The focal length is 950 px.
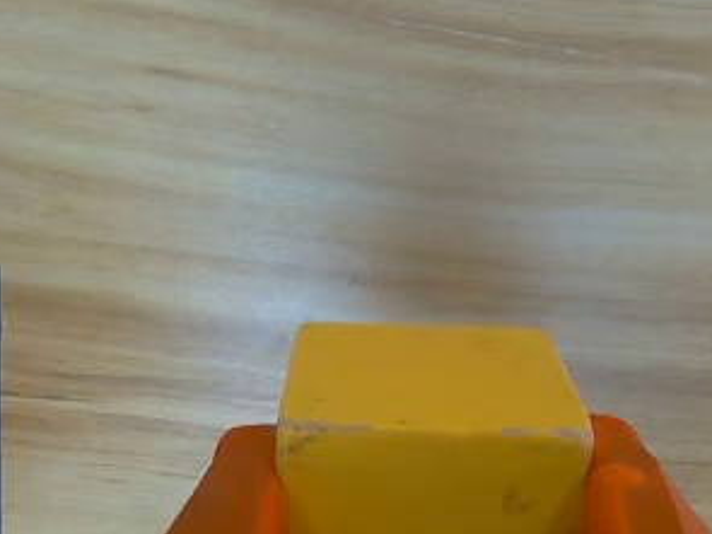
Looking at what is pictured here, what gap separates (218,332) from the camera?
248 mm

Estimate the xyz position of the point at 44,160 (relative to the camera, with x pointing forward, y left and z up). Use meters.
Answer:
(0.243, 0.077, 0.026)

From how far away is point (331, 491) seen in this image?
12.5 cm

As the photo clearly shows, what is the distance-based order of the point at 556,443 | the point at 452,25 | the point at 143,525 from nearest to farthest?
the point at 556,443 → the point at 452,25 → the point at 143,525

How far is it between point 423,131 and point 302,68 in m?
0.032

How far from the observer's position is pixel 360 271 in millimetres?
242

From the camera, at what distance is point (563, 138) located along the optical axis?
0.234 meters

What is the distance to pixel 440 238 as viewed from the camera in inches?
9.44

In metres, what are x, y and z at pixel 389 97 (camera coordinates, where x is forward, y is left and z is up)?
(0.235, -0.008, 0.040)

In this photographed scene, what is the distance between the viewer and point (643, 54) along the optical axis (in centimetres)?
22.9

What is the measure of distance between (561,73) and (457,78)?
25 millimetres

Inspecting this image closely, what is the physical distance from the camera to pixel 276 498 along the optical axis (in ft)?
0.400

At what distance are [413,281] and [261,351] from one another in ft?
0.143

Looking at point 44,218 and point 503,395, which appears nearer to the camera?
point 503,395

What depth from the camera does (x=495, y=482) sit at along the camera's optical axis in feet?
0.404

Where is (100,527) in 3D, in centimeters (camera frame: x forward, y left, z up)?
(25.9, 7.2, -7.3)

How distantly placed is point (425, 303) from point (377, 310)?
12mm

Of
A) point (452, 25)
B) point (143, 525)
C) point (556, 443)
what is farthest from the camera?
point (143, 525)

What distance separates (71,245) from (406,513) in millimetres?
150

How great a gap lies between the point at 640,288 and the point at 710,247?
0.020m

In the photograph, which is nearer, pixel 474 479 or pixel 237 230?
pixel 474 479

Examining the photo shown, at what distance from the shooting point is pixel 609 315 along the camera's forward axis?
0.240 meters

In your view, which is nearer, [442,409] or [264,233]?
[442,409]
